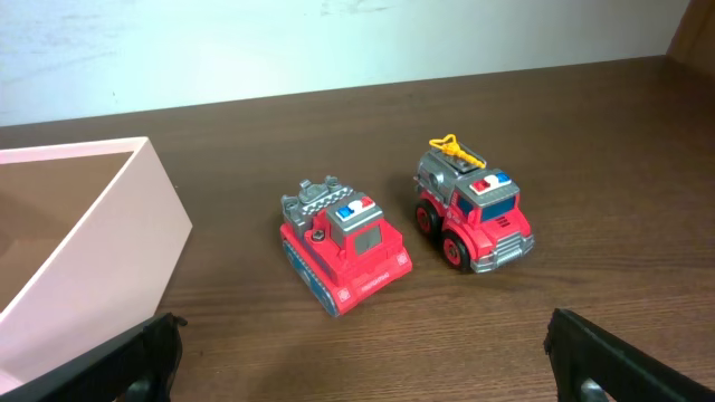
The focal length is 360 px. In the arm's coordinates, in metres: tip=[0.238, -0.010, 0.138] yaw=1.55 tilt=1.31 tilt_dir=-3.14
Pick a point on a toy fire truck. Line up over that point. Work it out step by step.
Toy fire truck: pixel (346, 251)
Going straight down, the gripper lands: below the image
Offset right in the image ~ -0.012 m
Offset up in the image ~ 0.110 m
Image right, in the arm's axes = (cos(yaw), sin(yaw)) = (cos(1.55), sin(1.55)) = (0.021, 1.000)
Image up, in the arm's axes = (-sin(yaw), cos(yaw)) = (-1.000, 0.021)
Move = offset right * image right + offset up * image up = -0.012 * (0.021, 1.000) + 0.110 * (-1.000, 0.021) = (-0.110, -0.010) m
Target = tip + move = (0.238, -0.010) + (-0.110, -0.010) = (0.128, -0.020) m
Length of the move = sqrt((-0.110)**2 + (-0.010)**2) = 0.110 m
Lined up before moving (within 0.02 m)? 0.110 >= 0.02, so no
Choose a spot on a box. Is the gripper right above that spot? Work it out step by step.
Box: pixel (95, 225)
Going straight down, the gripper lands: below the image
Offset right in the image ~ -0.166 m
Offset up in the image ~ 0.111 m
Image right, in the arm's axes = (cos(yaw), sin(yaw)) = (cos(1.55), sin(1.55)) = (0.021, 1.000)
Image up, in the arm's axes = (-sin(yaw), cos(yaw)) = (-1.000, 0.021)
Move = offset right * image right + offset up * image up = -0.166 * (0.021, 1.000) + 0.111 * (-1.000, 0.021) = (-0.114, -0.164) m
Target = tip + move = (0.238, -0.010) + (-0.114, -0.164) = (0.124, -0.174) m
Length of the move = sqrt((-0.114)**2 + (-0.164)**2) = 0.200 m
Lined up (within 0.02 m)? 0.200 >= 0.02, so no
